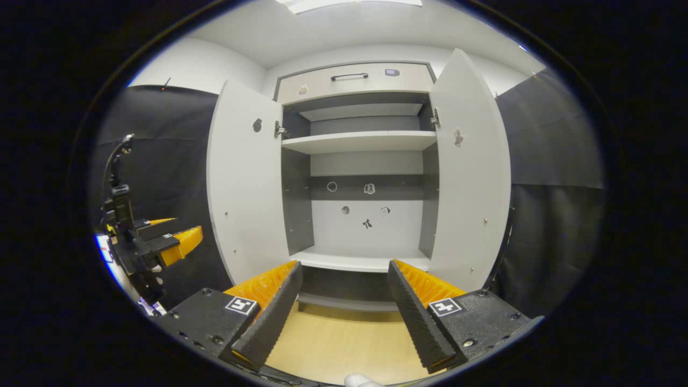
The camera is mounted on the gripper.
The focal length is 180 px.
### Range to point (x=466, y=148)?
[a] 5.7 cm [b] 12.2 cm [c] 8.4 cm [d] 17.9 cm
[d]

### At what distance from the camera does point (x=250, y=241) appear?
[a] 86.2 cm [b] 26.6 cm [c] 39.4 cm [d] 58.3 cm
[b]

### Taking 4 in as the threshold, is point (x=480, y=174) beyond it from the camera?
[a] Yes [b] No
[a]

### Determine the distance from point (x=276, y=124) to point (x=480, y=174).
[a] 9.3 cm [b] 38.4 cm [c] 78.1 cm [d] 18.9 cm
[b]

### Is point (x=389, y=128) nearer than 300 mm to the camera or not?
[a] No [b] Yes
[a]

